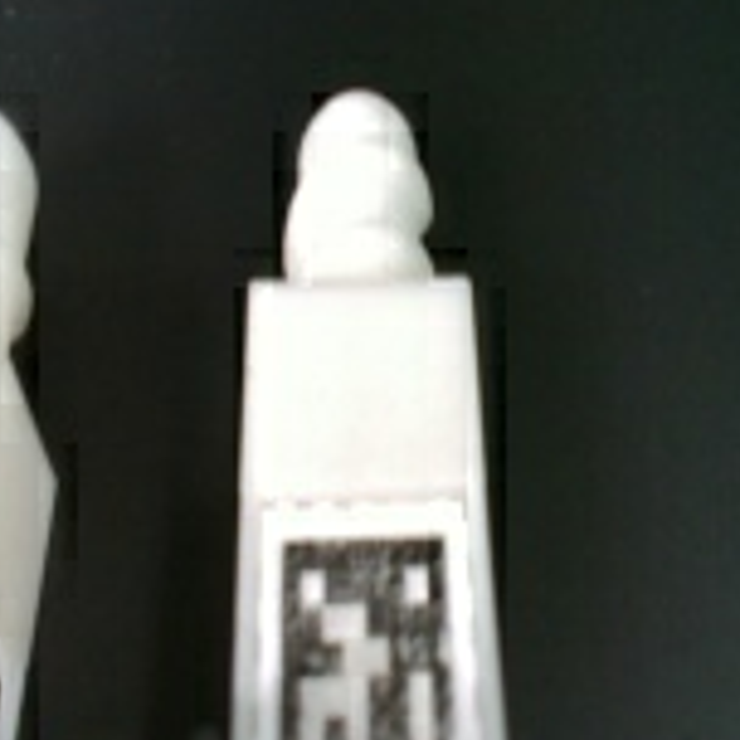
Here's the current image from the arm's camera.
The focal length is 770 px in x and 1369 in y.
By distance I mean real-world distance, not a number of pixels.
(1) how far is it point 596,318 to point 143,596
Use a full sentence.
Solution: The actual distance between point 596,318 and point 143,596 is close to 8.2 cm.
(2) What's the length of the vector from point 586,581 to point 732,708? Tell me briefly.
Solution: Between point 586,581 and point 732,708, the distance is 2.4 cm.
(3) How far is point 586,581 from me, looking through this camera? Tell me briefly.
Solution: The range from the camera to point 586,581 is 12.2 cm.
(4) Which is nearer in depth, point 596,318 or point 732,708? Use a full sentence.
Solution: Looking at point 596,318 and point 732,708, the camera sits closer to point 732,708.
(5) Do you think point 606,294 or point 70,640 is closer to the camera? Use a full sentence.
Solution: Of point 606,294 and point 70,640, the shallower in depth is point 70,640.
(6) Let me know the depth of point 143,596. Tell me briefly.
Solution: Judging by eye, point 143,596 is 12.0 cm from the camera.
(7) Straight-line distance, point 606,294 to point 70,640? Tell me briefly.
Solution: The Euclidean distance from point 606,294 to point 70,640 measures 9.6 cm.
